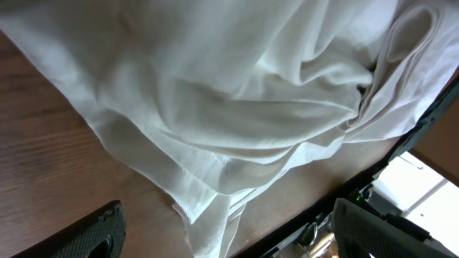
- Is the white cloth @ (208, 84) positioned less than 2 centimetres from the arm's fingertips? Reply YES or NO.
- NO
